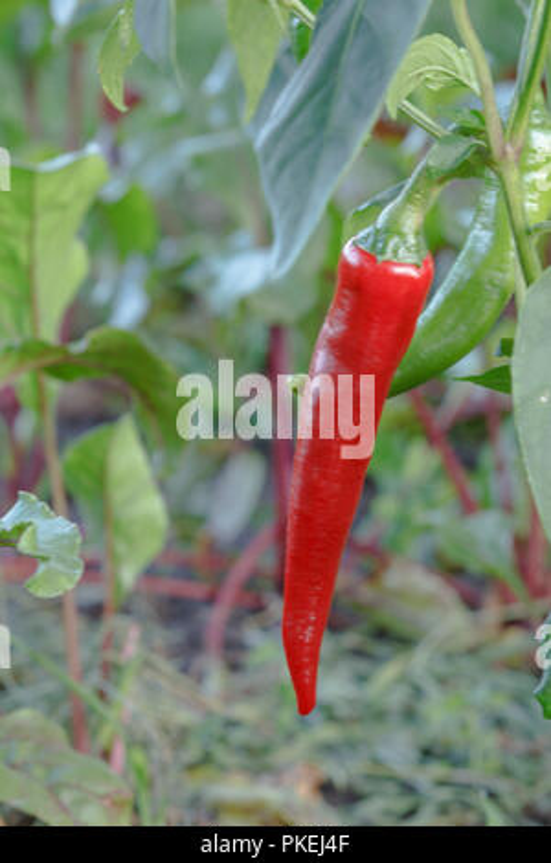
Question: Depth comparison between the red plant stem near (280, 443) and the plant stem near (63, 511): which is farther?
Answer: red plant stem

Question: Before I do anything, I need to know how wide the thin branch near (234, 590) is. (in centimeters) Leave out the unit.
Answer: 0.9

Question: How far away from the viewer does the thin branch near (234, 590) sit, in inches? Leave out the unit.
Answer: 30.1

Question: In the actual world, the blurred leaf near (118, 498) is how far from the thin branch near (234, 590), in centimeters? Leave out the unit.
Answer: 17.2

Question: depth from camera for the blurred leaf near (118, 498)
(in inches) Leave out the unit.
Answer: 23.9

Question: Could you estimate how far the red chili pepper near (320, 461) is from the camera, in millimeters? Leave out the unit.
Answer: 411

